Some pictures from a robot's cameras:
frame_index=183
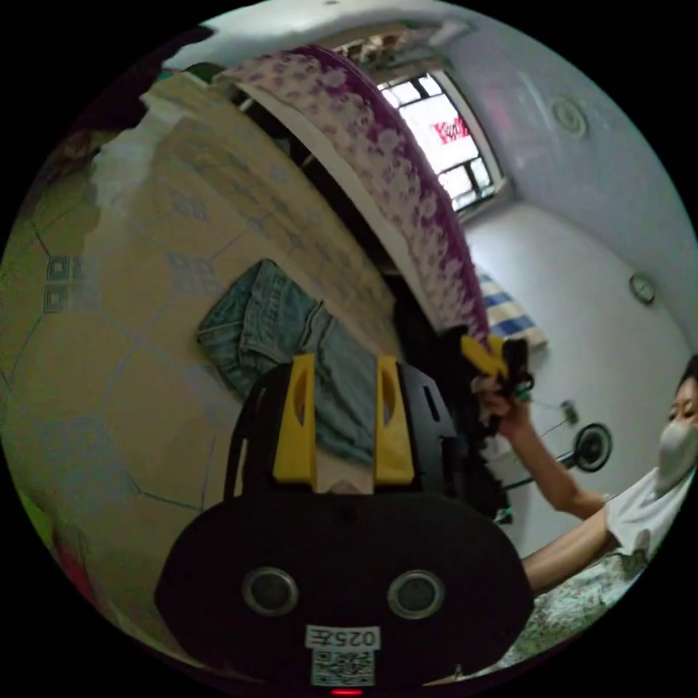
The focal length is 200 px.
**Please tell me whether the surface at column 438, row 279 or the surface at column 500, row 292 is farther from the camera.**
The surface at column 500, row 292 is deeper.

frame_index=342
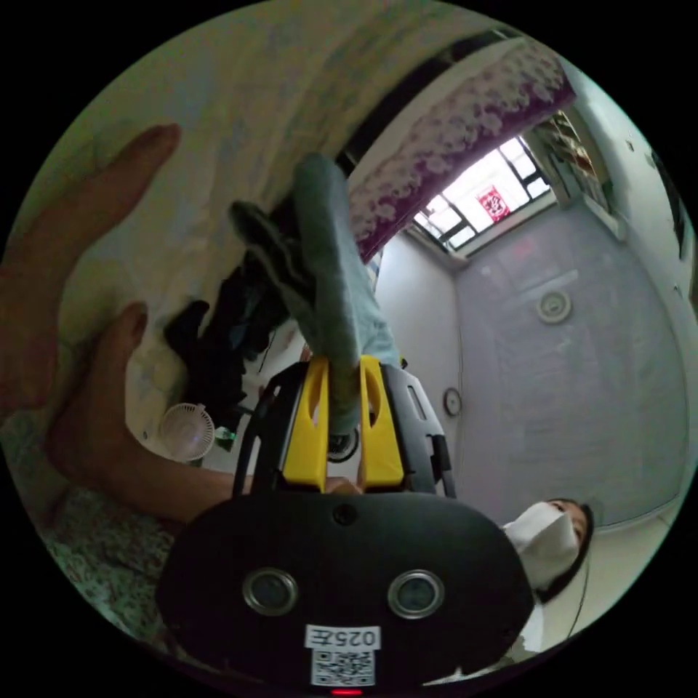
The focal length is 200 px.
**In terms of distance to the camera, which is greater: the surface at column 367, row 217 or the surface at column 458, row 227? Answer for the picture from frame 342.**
The surface at column 458, row 227 is further.

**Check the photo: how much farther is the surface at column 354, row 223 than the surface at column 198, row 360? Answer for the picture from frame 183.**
Roughly 58.1 cm.

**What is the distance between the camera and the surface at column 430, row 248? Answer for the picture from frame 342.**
That's 358.1 cm.

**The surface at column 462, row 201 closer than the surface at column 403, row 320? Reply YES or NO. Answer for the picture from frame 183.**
NO

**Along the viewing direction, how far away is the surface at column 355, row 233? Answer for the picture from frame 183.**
88.1 cm, roughly.

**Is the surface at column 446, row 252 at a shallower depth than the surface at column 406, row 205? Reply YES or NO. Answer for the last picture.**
NO

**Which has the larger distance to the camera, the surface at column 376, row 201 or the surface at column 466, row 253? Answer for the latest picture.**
The surface at column 466, row 253 is further away.

